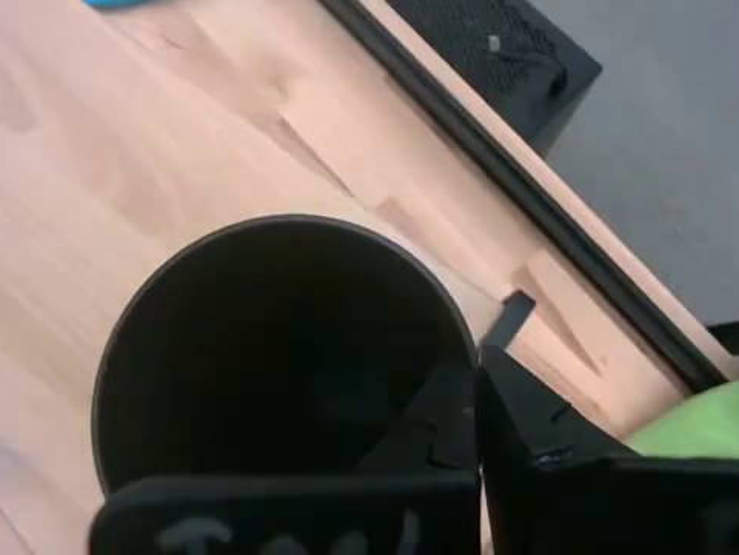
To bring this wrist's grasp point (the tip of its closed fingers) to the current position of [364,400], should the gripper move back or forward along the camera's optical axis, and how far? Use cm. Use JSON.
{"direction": "forward", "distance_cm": 5.0}

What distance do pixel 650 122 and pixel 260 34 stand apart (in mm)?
1167

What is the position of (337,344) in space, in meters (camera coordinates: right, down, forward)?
(-0.009, 0.020, 0.154)

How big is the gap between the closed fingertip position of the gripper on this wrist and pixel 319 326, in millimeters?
54

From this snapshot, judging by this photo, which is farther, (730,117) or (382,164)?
(730,117)

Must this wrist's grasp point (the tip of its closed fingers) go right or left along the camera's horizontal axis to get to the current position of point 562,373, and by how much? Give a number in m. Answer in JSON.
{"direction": "right", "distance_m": 0.131}

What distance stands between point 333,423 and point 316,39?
1.272ft

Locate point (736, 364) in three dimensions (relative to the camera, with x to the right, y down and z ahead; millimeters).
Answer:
(284, 67, 360)

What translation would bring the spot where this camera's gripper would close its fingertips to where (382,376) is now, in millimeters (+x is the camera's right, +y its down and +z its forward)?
(-16, 12, 48)

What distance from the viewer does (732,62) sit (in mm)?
1266

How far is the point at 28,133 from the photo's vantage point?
0.280 metres

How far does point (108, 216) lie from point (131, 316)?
190mm

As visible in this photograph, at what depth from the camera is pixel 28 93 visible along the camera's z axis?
28.4cm

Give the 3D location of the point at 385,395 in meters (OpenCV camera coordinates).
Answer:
(0.005, 0.037, 0.157)

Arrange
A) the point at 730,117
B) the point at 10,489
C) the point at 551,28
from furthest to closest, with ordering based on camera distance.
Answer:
the point at 730,117, the point at 551,28, the point at 10,489

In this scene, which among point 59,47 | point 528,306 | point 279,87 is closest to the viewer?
point 528,306

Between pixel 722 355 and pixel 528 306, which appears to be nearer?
pixel 528 306

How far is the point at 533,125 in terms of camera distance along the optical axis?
0.688 m

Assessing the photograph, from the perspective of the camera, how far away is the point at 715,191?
1.199 metres

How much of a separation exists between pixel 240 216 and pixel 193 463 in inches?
6.35

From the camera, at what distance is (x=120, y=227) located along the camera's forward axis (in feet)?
0.873

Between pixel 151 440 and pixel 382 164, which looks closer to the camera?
pixel 151 440

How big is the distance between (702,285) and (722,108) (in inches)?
19.40

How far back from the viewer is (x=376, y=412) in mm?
157

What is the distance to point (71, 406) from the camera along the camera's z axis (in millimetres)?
251

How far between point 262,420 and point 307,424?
14mm

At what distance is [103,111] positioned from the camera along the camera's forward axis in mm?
279
